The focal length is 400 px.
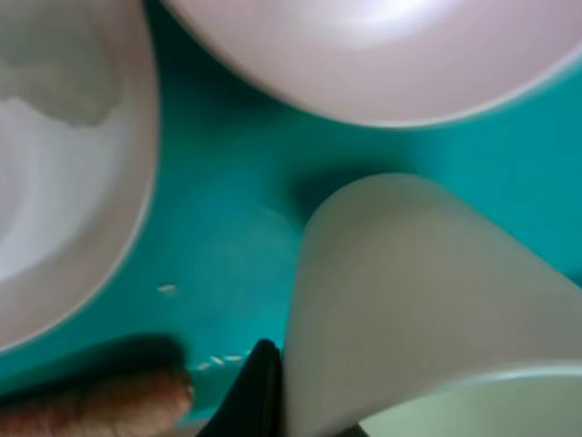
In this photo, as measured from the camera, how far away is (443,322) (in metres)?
0.065

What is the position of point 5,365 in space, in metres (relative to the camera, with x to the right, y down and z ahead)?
(-0.119, 0.061, 0.160)

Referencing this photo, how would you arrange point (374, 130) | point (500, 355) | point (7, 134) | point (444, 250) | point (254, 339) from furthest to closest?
point (254, 339), point (374, 130), point (7, 134), point (444, 250), point (500, 355)

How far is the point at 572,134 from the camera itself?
149 mm

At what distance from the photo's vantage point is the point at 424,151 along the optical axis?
0.143 meters

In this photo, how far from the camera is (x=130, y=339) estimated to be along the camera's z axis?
0.163m

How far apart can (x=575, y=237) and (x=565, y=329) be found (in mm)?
141

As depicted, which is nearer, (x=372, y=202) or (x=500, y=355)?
(x=500, y=355)

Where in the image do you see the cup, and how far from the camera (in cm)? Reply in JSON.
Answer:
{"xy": [443, 328], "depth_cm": 6.4}

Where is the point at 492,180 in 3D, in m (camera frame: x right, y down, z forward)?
(0.078, -0.015, 0.154)

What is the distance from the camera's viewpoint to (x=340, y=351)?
7.0 cm

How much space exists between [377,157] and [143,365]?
133 millimetres

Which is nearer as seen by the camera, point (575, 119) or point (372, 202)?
point (372, 202)

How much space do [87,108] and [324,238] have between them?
7.8 cm

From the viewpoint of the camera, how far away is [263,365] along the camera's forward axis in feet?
0.253

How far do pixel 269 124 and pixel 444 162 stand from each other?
0.067 meters

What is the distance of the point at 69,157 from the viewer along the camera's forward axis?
117 mm

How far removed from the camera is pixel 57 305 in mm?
127
